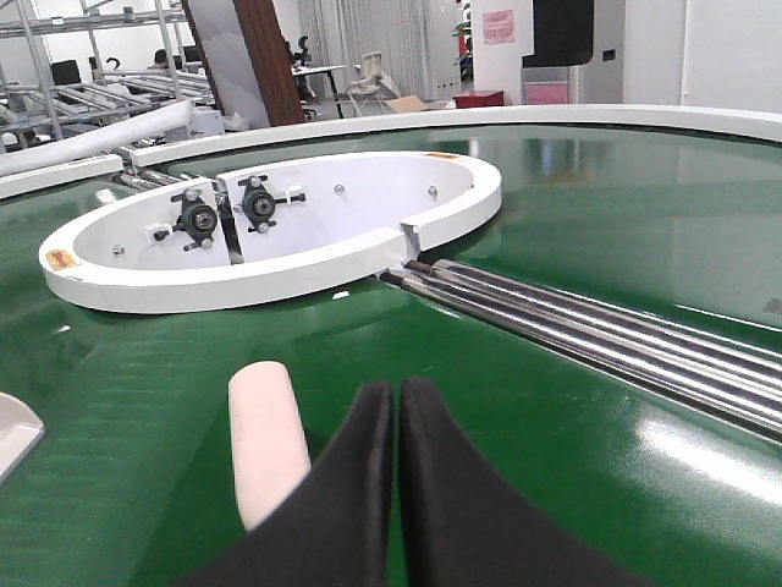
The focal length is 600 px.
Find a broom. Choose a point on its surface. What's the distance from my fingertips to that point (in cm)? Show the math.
Where the fingertips would meet: pixel (391, 422), depth ≈ 12.0 cm
Broom: pixel (269, 442), depth ≈ 31.8 cm
Forward = object depth - fingertip depth = 31.8 - 12.0 = 19.8 cm
Right of the fingertips ≈ -6.4 cm
Down from the fingertips ≈ 6.0 cm
Straight-line distance = √(forward² + right² + down²) = √(19.8² + (-6.4)² + 6.0²) = 21.7 cm
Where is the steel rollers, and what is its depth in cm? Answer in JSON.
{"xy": [587, 325], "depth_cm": 51.5}
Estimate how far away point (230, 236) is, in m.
1.113
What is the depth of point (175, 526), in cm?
35.0
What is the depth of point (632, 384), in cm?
43.0
